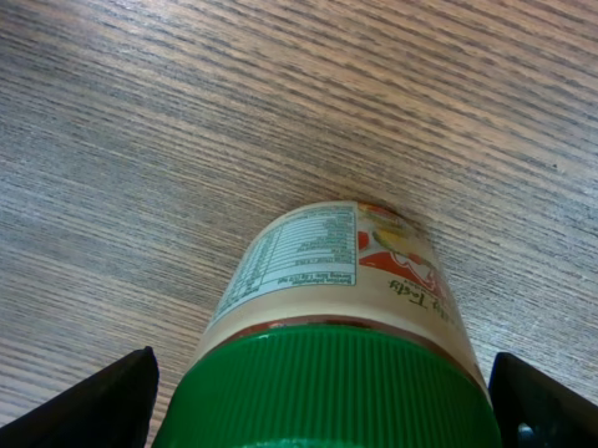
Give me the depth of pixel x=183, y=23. About 10.9 cm.
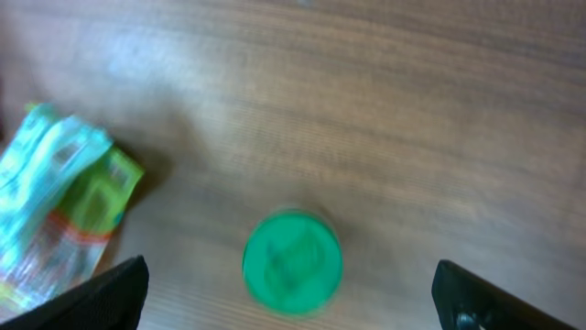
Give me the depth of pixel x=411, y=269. About 26.2 cm.
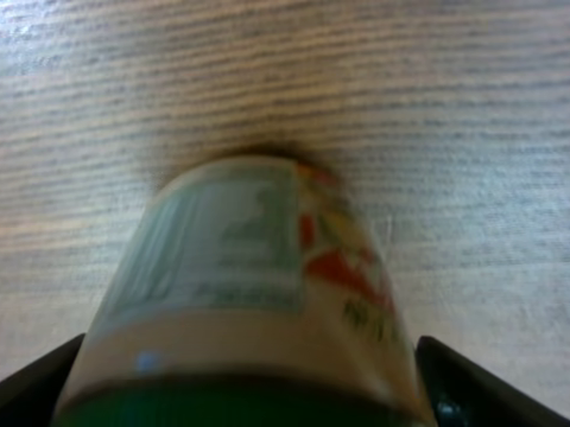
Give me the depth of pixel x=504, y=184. About 10.2 cm.
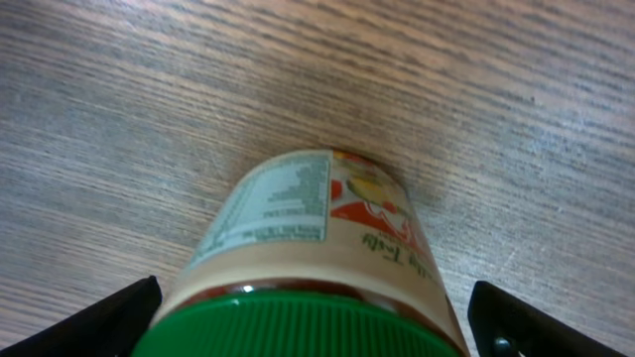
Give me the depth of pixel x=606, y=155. About 9.7 cm.
